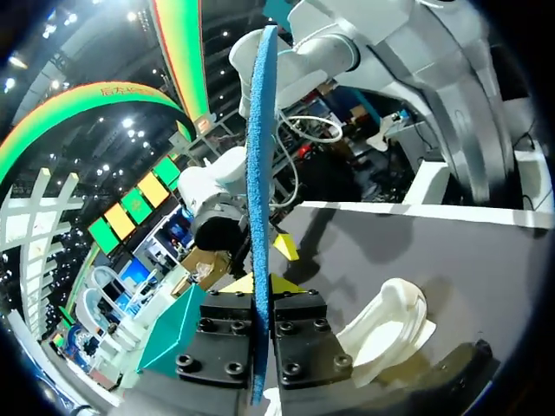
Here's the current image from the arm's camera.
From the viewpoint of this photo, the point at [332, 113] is 4905 millimetres away.
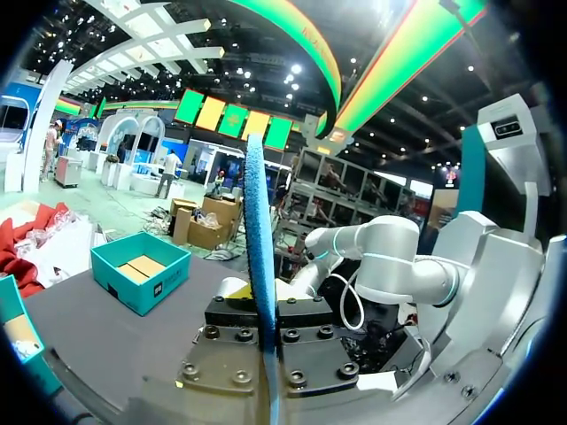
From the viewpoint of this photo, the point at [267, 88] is 5944 millimetres away.
